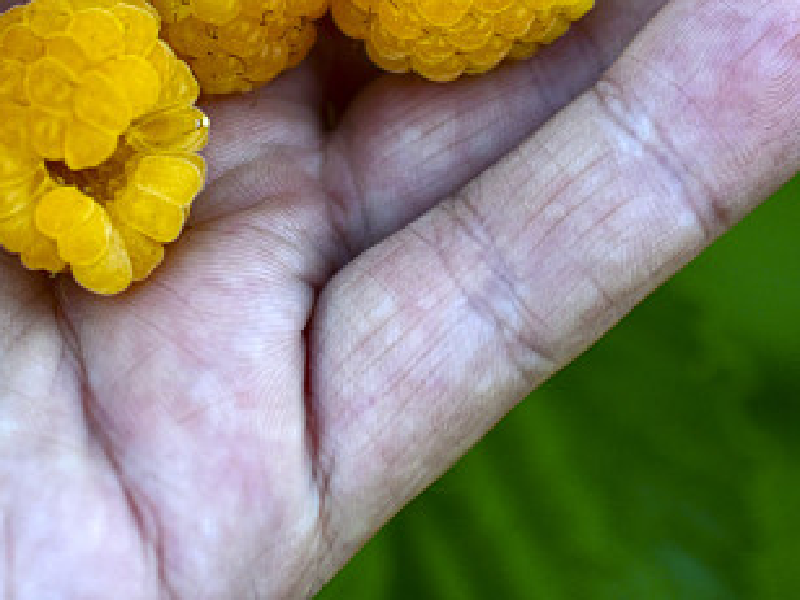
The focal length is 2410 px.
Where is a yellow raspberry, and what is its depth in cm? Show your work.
Position in the image: (74, 136)
Opposite edges: (29, 1), (125, 287)
Size in pixels = √((125 − 29)² + (287 − 1)²) = 302 px
Real size ≈ 2.0 cm
Distance = focal length × real size ÷ size in pixels = 2410 × 2.0 ÷ 302 = 16.0 cm
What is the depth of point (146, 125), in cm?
16.4
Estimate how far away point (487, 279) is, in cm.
16.2
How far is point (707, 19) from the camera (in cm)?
16.4
